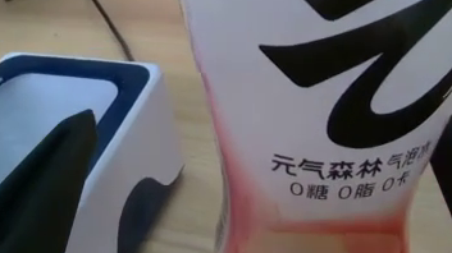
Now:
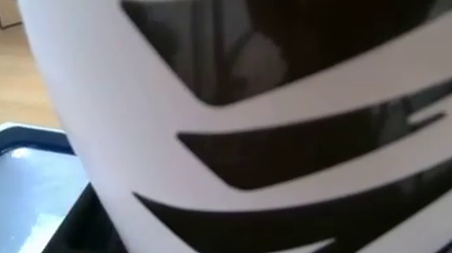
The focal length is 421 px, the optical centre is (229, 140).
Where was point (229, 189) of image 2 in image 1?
moved
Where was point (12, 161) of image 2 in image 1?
[15, 85]
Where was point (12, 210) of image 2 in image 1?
[17, 126]
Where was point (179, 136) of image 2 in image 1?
moved
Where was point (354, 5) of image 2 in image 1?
out of view
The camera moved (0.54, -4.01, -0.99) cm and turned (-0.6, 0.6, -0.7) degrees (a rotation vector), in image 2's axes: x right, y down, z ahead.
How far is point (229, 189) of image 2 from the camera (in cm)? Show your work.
In image 1: it moved, so can't triangulate
Depth ~ 5.5 cm
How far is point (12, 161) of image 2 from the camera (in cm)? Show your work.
In image 1: (15, 85)
Lens distortion: small
With the camera's turn undone = (15, 85) rotated by (0.6, -0.6, 0.7) degrees = (10, 78)
Shift in y = 78 - 161 = -83 px
Pixels from centre = 78 - 140 = -62 px
Depth = (focal length * move down - pixels from centre * move ahead) / shift = (421 * (-4.01) - (-62) * (-0.99)) / (-83) = (-1688.21 - 61.38) / (-83) = -1749.59 / (-83) = 21.1 cm
